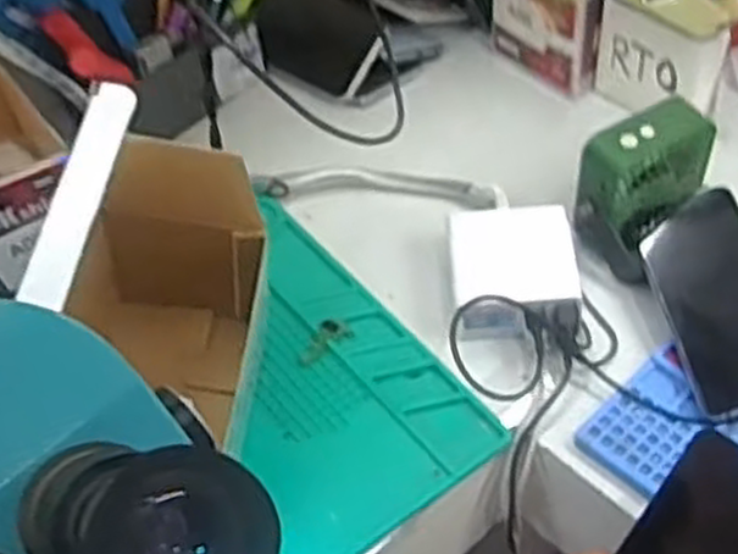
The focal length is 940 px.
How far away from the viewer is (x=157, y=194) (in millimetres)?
580

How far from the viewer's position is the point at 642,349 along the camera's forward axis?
63.5cm

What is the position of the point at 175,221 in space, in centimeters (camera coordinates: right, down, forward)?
(-10.9, -2.8, 59.1)

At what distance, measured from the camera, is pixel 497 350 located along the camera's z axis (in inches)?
25.30

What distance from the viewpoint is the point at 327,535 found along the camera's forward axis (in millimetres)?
560

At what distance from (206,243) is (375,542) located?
209 mm

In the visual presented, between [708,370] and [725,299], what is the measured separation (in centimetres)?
5.4

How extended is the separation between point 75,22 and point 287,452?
34.0 cm

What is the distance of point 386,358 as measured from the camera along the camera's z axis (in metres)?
0.642

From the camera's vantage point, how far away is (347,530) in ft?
1.840

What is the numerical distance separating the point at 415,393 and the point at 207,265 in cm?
15.2

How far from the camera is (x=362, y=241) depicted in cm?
72.6

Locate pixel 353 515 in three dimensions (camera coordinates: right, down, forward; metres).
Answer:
(-0.009, 0.146, 0.568)

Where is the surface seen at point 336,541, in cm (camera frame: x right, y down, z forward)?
(-1.9, 15.9, 55.8)

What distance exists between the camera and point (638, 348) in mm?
636

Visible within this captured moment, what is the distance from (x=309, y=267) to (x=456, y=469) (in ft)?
0.641

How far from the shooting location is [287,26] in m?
0.906
